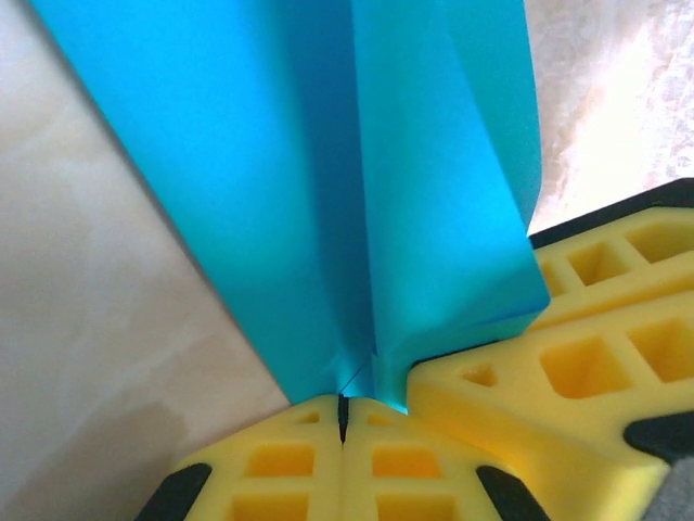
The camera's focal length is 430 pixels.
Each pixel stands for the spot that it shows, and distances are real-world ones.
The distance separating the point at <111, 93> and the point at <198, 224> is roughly 0.8 inches.
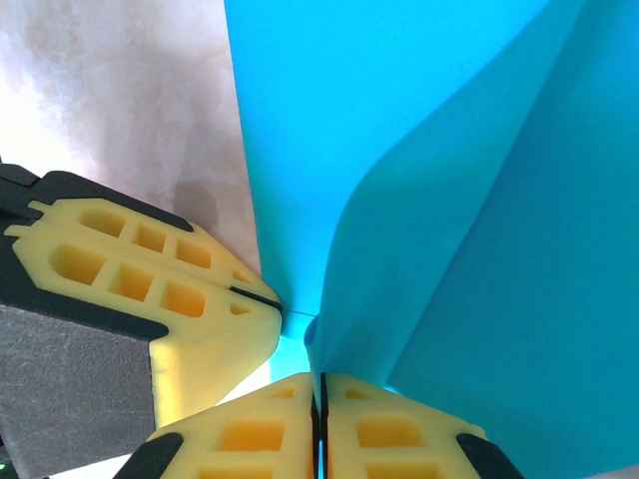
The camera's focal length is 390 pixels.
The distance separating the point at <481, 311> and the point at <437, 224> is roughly 0.8 inches.
